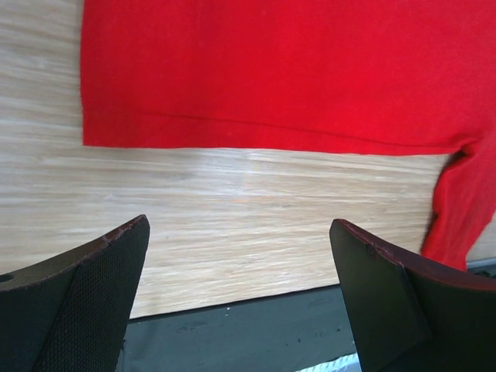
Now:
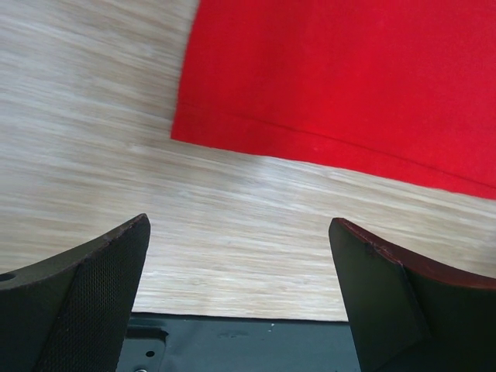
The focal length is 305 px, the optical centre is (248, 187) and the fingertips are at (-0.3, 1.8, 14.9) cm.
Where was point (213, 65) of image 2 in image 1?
[111, 68]
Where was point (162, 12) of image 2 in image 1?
[47, 23]
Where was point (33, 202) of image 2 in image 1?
out of view
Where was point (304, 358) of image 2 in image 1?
[266, 334]
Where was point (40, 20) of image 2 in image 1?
out of view
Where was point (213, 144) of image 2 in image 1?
[130, 144]
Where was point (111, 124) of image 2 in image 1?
[17, 140]
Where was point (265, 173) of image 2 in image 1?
[188, 165]
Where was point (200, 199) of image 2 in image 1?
[129, 200]
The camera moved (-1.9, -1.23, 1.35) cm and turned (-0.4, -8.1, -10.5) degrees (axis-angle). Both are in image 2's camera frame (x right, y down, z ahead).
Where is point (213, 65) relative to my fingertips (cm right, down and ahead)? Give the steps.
In image 1: (111, 68)
Lens distortion: small
Without the rotation = (111, 68) rotated by (0.4, 8.1, 10.5) degrees = (182, 53)
Parallax in x = 182 - 213 = -31 px
Pixels from centre = 182 - 248 = -66 px
Depth = (focal length * move right - pixels from centre * move ahead) / parallax = (305 * (-1.9) - (-66) * 1.35) / (-31) = (-579.5 - (-89.1)) / (-31) = -490.4 / (-31) = 15.8 cm
Right of the camera = (x - centre x) * depth / focal length = (213 - 248) * 15.8 / 305 = -1.8 cm
Down from the camera = (y - centre y) * depth / focal length = (65 - 187) * 15.8 / 305 = -6.3 cm
From the fingertips = (right, down, depth) - fingertips = (-1.8, -6.3, 15.8) - (-0.3, 1.8, 14.9) = (-1.5, -8.1, 0.9) cm
Between the fingers? no
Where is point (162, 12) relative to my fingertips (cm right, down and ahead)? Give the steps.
In image 1: (47, 23)
Lens distortion: small
Without the rotation = (47, 23) rotated by (0.4, 8.1, 10.5) degrees = (133, 4)
Parallax in x = 133 - 162 = -29 px
Pixels from centre = 133 - 248 = -115 px
Depth = (focal length * move right - pixels from centre * move ahead) / parallax = (305 * (-1.9) - (-115) * 1.35) / (-29) = (-579.5 - (-155.25)) / (-29) = -424.25 / (-29) = 14.6 cm
Right of the camera = (x - centre x) * depth / focal length = (162 - 248) * 14.6 / 305 = -4.1 cm
Down from the camera = (y - centre y) * depth / focal length = (12 - 187) * 14.6 / 305 = -8.4 cm
From the fingertips = (right, down, depth) - fingertips = (-4.1, -8.4, 14.6) - (-0.3, 1.8, 14.9) = (-3.8, -10.2, -0.3) cm
Between the fingers? no
